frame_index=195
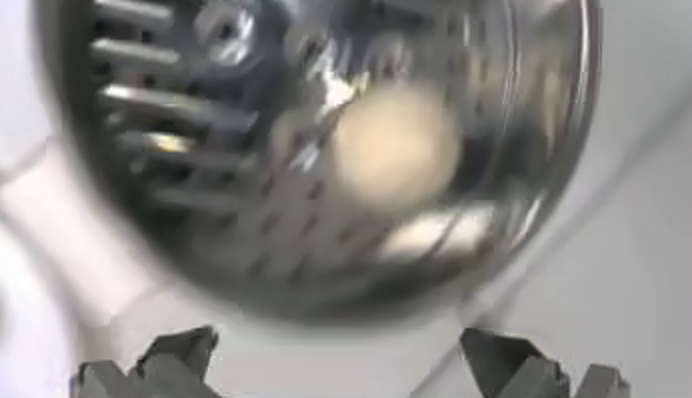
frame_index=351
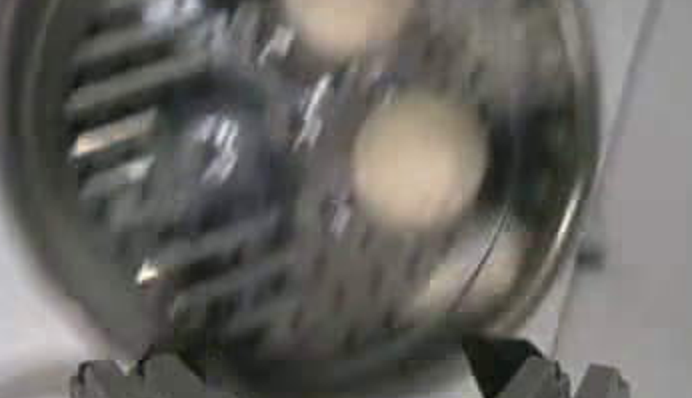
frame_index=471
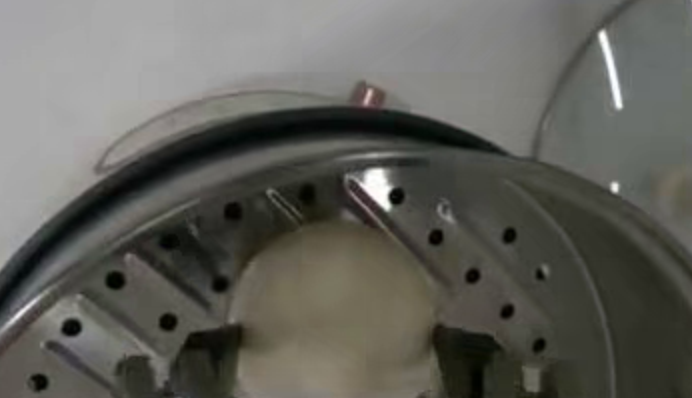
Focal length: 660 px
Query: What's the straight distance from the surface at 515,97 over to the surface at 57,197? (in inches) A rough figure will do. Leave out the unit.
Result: 11
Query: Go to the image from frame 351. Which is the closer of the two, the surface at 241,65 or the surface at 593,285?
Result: surface at 241,65
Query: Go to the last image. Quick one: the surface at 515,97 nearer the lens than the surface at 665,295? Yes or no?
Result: no
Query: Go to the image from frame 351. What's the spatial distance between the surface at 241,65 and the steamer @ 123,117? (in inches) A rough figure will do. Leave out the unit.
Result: 3
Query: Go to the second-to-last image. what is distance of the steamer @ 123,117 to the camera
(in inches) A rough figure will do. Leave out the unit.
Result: 14
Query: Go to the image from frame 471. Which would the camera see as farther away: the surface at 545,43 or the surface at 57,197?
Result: surface at 545,43
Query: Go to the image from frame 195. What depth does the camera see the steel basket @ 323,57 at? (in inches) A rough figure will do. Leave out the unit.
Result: 16
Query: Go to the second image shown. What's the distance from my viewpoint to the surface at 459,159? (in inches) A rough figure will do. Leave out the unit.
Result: 14
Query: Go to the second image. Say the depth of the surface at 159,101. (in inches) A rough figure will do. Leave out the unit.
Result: 14
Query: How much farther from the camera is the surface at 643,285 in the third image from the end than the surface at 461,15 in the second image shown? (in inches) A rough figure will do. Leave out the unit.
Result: 5
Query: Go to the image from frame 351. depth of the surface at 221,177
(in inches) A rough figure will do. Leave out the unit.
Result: 14
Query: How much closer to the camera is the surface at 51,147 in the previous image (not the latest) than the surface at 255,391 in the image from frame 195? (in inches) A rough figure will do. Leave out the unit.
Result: 7
